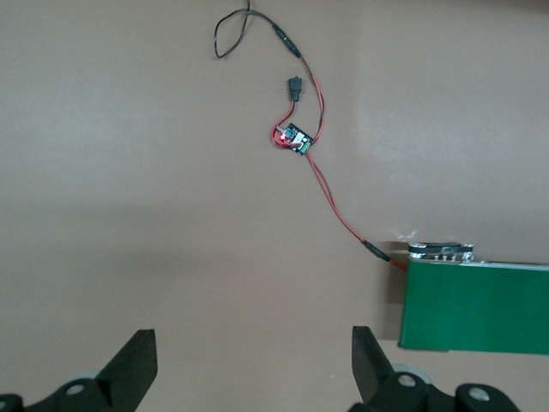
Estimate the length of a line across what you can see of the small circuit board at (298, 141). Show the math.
True size ≈ 4.9 cm
Edge pixels: (284, 130), (307, 148)
Apparent size = √((307 − 284)² + (148 − 130)²) = 29 px
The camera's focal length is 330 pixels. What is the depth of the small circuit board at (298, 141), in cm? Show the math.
Distance from the camera = focal length × true size / apparent size = 330 × 4.9 / 29 = 55.8 cm
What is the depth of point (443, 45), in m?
0.561
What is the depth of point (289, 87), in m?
0.560
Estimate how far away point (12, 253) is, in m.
0.590
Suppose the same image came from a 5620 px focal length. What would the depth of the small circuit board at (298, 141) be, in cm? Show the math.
Distance from the camera = focal length × true size / apparent size = 5620 × 4.9 / 29 = 949.6 cm
